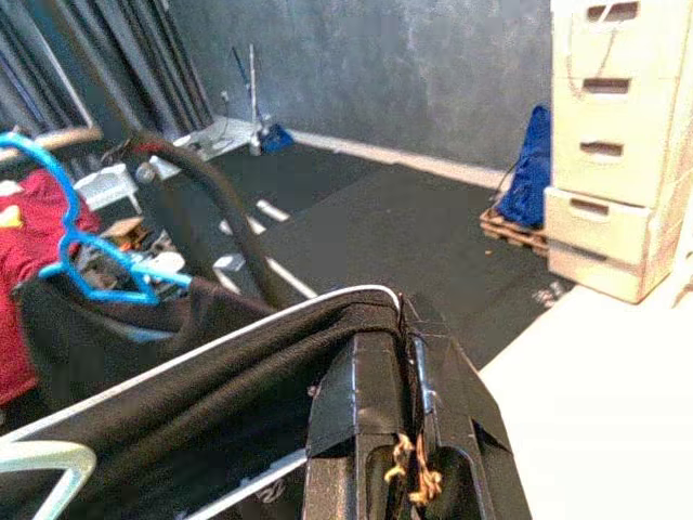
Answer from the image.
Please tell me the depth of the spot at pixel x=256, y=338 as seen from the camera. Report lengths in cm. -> 9.8 cm or so.
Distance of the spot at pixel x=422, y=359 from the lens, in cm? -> It's 7.7 cm away.
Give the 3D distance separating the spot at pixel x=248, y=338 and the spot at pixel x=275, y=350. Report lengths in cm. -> About 1.0 cm.
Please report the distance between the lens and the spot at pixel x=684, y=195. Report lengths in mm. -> That's 1071 mm.
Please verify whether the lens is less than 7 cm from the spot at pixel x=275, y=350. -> No
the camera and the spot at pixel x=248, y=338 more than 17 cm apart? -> No
